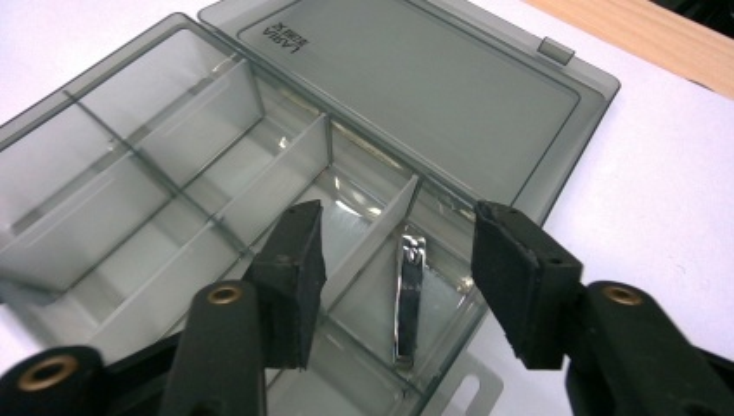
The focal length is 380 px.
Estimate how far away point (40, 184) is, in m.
0.178
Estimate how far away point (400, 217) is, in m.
0.174
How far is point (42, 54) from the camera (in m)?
0.223
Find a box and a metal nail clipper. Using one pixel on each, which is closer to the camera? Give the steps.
Box: at (175, 198), depth ≈ 18.5 cm
Metal nail clipper: at (411, 300), depth ≈ 16.4 cm
Depths: 16.4 < 18.5
Closer: metal nail clipper
